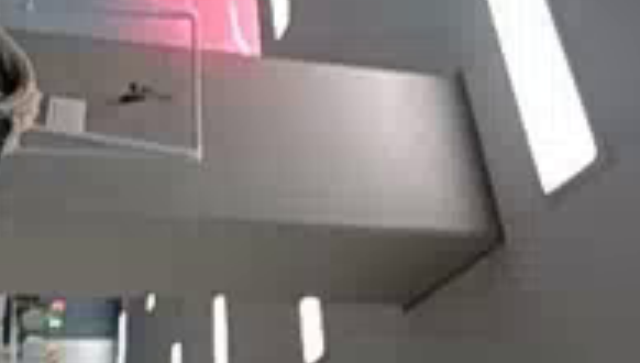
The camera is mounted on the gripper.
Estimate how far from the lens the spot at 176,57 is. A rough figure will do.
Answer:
255 cm.
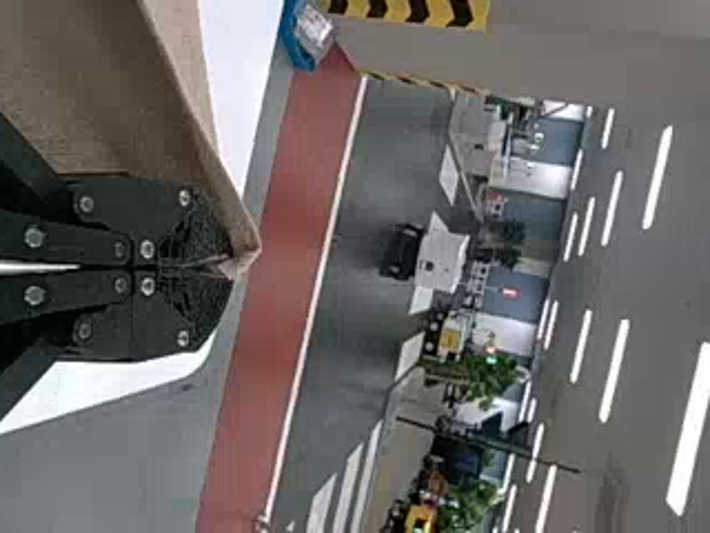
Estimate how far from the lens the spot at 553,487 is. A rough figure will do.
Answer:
742 cm.
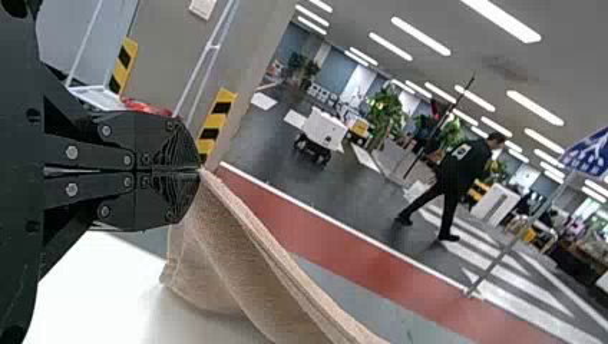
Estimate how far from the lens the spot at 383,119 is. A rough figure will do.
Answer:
783 cm.
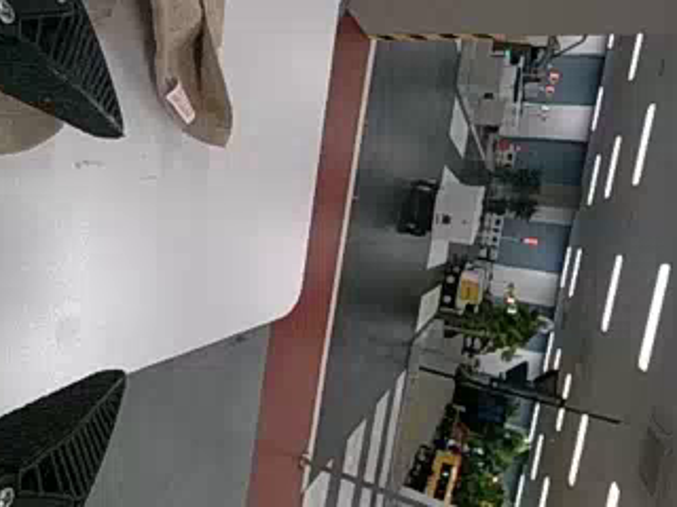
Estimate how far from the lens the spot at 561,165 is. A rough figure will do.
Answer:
1287 cm.
